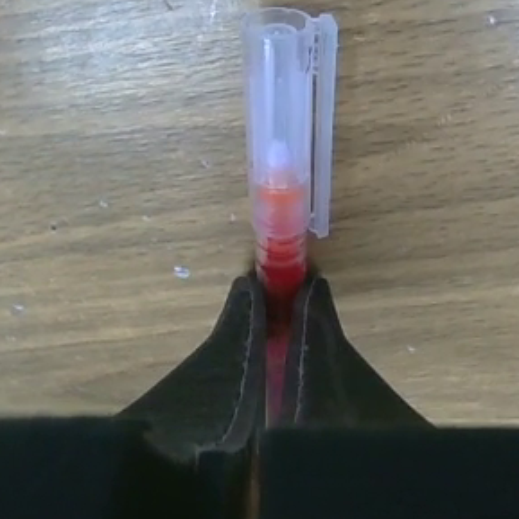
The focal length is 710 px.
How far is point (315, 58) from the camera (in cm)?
11.8
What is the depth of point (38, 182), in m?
0.142
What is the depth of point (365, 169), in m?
0.132
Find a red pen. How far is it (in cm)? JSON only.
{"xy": [293, 47], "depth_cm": 11.5}
